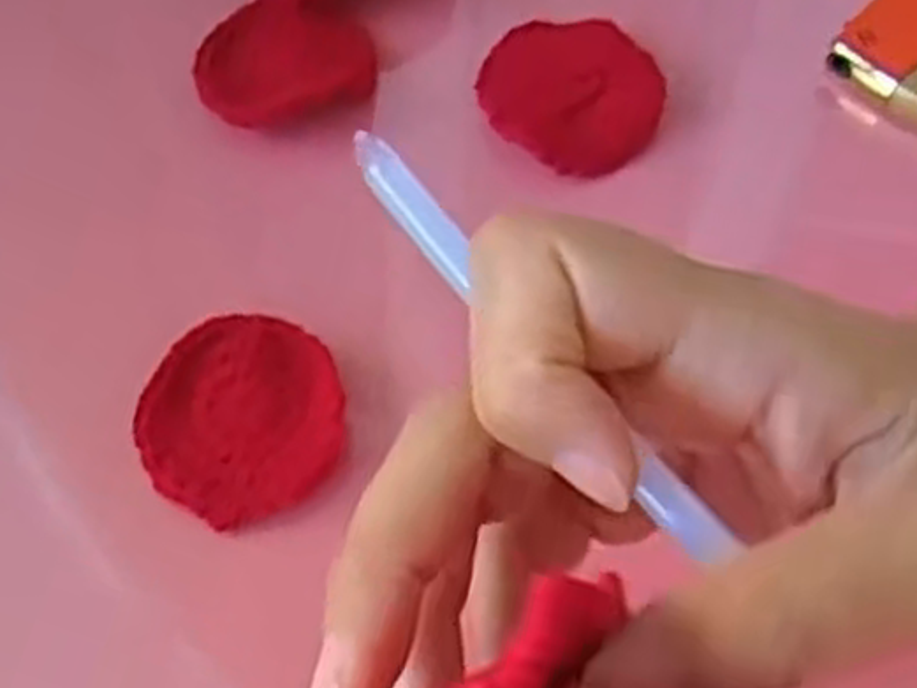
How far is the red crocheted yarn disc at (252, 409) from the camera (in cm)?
31.5
